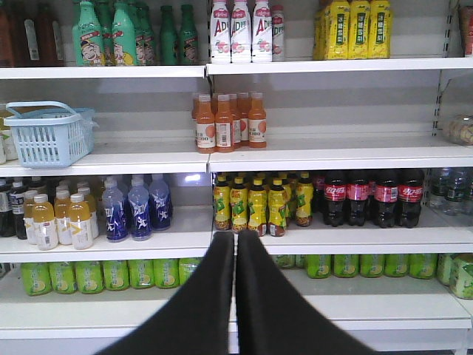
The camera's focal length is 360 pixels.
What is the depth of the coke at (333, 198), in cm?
106.2
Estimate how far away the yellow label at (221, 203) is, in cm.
113.1
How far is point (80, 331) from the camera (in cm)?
125.3
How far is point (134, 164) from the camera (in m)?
1.16
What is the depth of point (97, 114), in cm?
147.2
